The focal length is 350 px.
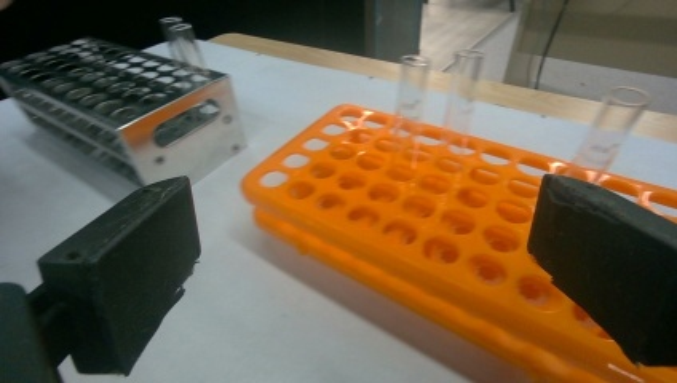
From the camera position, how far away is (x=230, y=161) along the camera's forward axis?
0.32m

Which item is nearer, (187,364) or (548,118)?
(187,364)

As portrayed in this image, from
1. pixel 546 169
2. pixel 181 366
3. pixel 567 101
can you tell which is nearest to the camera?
pixel 181 366

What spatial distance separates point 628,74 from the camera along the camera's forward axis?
1.89 metres

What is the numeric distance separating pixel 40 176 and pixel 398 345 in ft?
1.16

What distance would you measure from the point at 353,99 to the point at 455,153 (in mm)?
200

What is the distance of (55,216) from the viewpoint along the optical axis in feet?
0.92

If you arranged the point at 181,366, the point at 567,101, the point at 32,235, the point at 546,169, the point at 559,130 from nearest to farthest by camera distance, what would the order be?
the point at 181,366
the point at 546,169
the point at 32,235
the point at 559,130
the point at 567,101

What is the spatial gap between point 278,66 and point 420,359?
42.7 centimetres

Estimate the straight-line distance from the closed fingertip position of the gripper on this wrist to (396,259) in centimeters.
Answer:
6.6

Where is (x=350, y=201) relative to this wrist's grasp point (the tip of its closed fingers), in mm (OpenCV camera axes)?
(-2, 0, 88)

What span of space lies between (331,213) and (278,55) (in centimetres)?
45.2

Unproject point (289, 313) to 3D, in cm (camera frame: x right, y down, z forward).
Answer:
(-2.8, 7.2, 20.3)

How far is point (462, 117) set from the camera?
197 millimetres

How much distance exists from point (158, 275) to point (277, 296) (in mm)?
148

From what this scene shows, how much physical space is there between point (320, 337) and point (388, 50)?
1.73 metres

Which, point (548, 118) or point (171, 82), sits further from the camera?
point (548, 118)

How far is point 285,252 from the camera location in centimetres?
23.8

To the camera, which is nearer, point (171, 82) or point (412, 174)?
point (412, 174)

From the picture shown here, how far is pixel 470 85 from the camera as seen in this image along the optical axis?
186 mm

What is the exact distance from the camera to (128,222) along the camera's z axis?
66 millimetres

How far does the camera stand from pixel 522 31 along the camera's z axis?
1317mm

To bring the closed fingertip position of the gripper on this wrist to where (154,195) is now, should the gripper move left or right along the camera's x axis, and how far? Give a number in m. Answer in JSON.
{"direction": "left", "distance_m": 0.049}

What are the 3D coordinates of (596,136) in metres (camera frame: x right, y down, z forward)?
(0.117, -0.025, 0.156)

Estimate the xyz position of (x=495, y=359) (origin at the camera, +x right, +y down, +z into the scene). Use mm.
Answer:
(81, 86, 176)

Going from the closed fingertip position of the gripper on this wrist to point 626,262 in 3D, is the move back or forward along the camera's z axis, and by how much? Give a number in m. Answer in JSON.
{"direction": "back", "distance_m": 0.049}

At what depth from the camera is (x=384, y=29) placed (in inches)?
63.42
